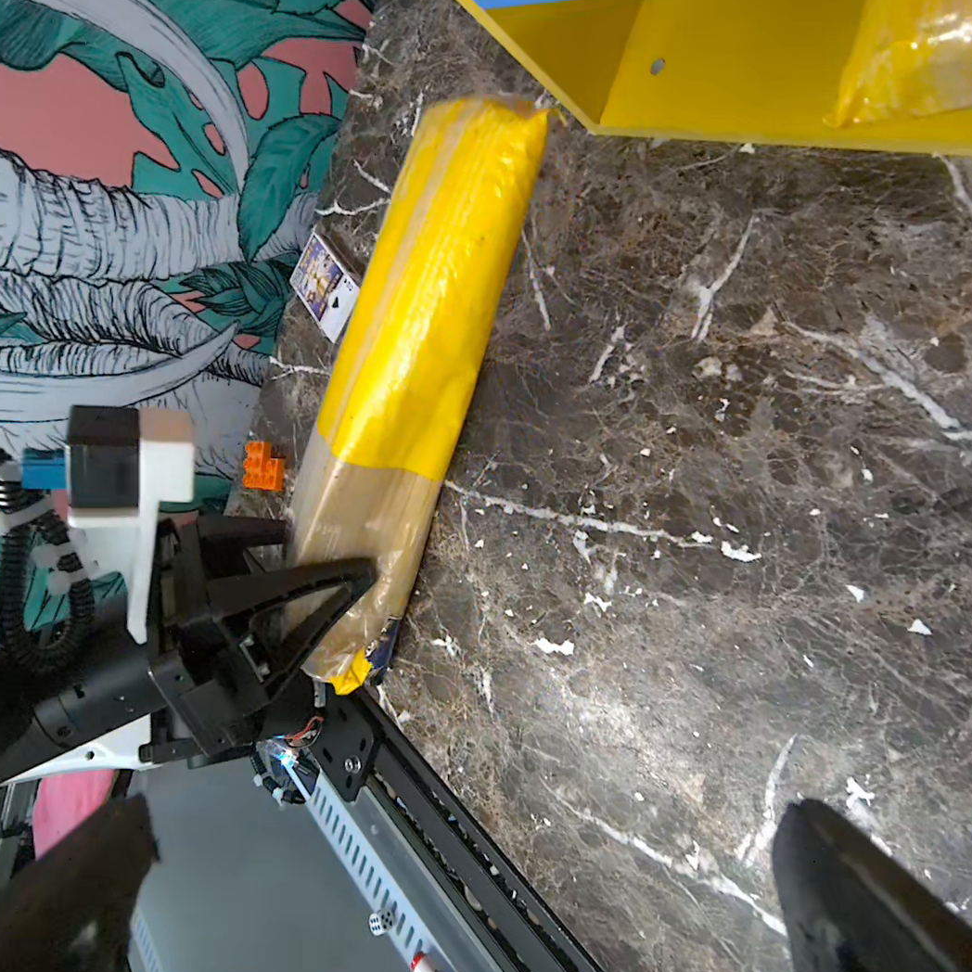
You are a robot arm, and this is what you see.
The half-yellow pasta package at [425, 308]: how wide? -> 6.4 cm
how long the half-yellow pasta package at [425, 308] in real life -> 26.7 cm
